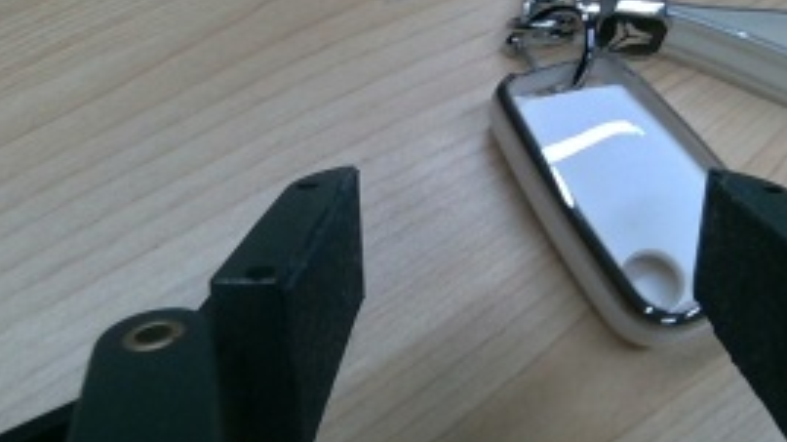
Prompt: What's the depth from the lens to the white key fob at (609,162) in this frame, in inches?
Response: Its depth is about 5.4 in.

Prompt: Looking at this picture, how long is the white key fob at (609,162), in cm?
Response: That's around 6.2 cm.

